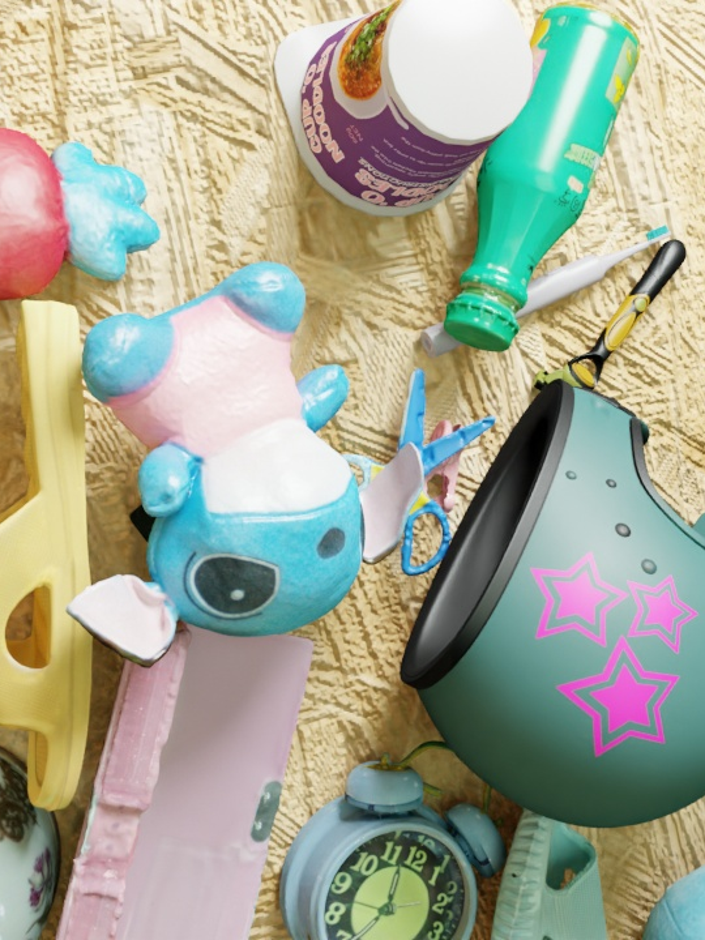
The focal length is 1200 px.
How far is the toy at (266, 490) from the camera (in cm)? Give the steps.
Edges: (246, 265), (243, 636)
Physical size ≈ 19.2 cm
Size in the image = √((246 - 243)² + (636 - 265)²) = 371 px
Depth = focal length × physical size / size in the image = 1200 × 19.2 / 371 = 62.1 cm
